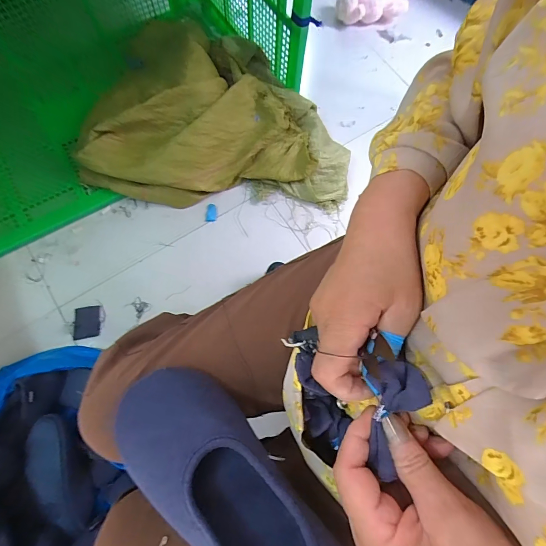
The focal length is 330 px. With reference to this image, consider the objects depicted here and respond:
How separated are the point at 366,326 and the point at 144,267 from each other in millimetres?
759

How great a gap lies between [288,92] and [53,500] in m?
1.083

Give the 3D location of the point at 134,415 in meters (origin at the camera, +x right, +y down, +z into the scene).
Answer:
(-0.117, 0.120, 0.280)

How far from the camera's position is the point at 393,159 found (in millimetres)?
271

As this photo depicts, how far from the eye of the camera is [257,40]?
984 mm

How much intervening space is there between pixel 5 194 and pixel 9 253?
0.165 meters

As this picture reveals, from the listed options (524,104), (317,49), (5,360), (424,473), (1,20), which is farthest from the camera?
(317,49)

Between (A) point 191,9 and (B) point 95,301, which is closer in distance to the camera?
(B) point 95,301

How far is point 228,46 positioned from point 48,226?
705 mm

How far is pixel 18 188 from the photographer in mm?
906

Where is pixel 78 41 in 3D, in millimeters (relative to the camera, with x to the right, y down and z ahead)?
(-588, -699, 1006)

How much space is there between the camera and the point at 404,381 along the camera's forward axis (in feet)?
0.700

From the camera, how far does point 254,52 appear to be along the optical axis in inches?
36.89

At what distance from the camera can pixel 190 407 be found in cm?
28.4

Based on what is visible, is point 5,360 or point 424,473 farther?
point 5,360

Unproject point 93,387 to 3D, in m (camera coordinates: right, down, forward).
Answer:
(-0.191, 0.121, 0.354)

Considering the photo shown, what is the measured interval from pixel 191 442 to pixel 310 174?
77.6 cm

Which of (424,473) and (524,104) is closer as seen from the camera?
(524,104)

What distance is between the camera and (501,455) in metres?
0.155

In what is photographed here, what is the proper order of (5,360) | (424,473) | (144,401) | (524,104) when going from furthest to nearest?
(5,360) → (144,401) → (424,473) → (524,104)

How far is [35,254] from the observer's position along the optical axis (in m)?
0.869

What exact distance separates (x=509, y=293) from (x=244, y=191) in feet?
2.743

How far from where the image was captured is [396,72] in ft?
3.725
